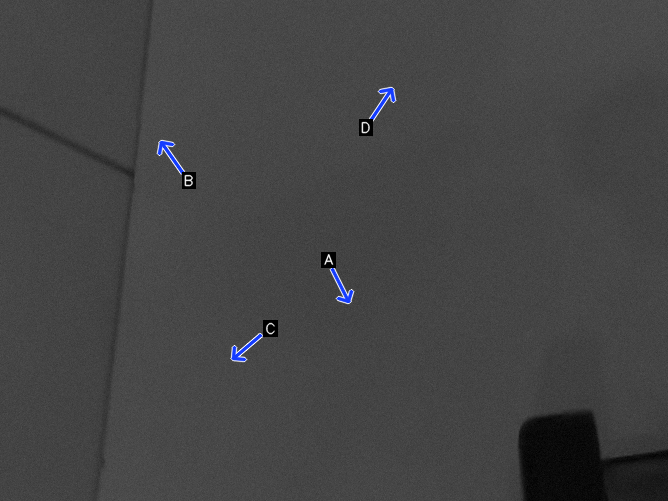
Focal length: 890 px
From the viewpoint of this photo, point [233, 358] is 35 cm away.
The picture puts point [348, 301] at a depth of 32 cm.
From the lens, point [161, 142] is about 42 cm away.
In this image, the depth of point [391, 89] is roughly 34 cm.
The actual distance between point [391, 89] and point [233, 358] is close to 12 cm.
